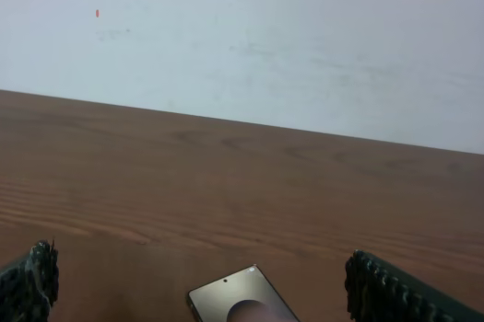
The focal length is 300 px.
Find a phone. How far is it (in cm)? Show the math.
Position in the image: (238, 302)
Endpoints: (187, 295), (279, 295)
Size in the image = 279 - 187 = 92 px
True size ≈ 8.3 cm
Distance from the camera = focal length × true size / size in the image = 300 × 8.3 / 92 = 27.1 cm
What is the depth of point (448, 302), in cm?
6.3
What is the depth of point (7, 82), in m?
0.590
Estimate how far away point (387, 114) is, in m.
0.627
